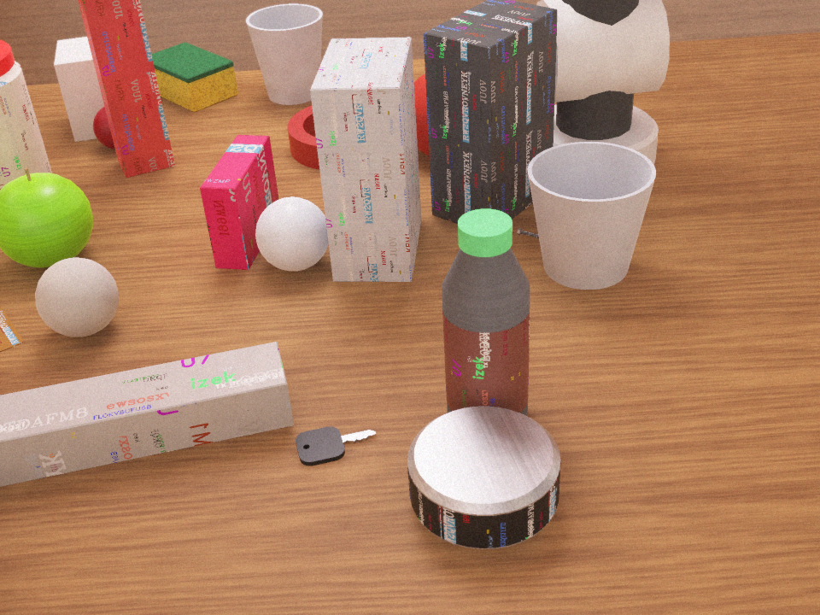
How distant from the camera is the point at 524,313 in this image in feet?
1.861

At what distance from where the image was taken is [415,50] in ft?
9.417

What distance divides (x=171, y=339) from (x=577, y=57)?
1.270ft

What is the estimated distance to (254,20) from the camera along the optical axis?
3.346ft

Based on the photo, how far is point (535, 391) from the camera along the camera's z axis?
645mm

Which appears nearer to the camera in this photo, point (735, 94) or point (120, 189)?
point (120, 189)

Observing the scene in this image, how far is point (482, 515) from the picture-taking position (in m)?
0.521

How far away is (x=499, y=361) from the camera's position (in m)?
0.574

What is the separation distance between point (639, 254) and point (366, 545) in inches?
13.57

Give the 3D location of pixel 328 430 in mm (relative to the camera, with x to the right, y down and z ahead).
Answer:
(-51, 77, 621)

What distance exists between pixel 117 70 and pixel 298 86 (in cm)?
21.0

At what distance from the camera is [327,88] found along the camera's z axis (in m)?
0.669

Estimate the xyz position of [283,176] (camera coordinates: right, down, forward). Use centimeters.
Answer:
(-11.5, -11.9, 90.6)

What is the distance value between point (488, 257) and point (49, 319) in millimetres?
329

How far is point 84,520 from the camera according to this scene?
575mm

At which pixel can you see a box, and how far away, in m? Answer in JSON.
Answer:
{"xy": [238, 200], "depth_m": 0.748}

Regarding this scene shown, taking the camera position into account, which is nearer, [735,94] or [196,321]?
[196,321]

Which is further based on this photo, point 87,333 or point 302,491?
point 87,333

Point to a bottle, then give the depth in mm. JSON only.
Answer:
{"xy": [486, 317], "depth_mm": 555}
